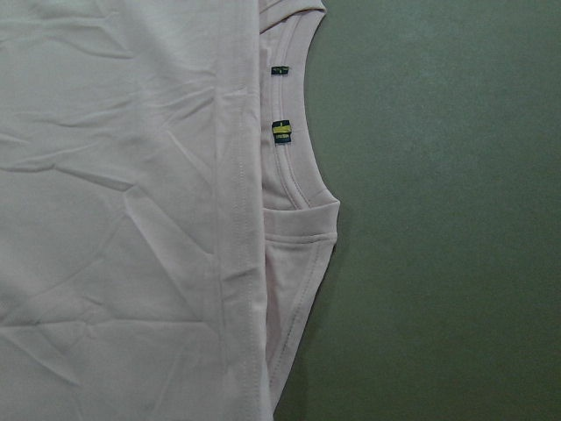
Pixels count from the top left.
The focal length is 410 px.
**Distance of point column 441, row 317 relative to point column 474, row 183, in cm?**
about 7.9 cm

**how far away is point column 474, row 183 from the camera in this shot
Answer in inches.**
about 9.2 in

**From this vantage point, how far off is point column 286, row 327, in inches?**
about 8.9 in

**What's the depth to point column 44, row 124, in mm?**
about 319 mm

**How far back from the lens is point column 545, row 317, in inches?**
about 8.0 in

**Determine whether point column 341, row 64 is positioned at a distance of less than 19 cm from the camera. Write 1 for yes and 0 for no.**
0

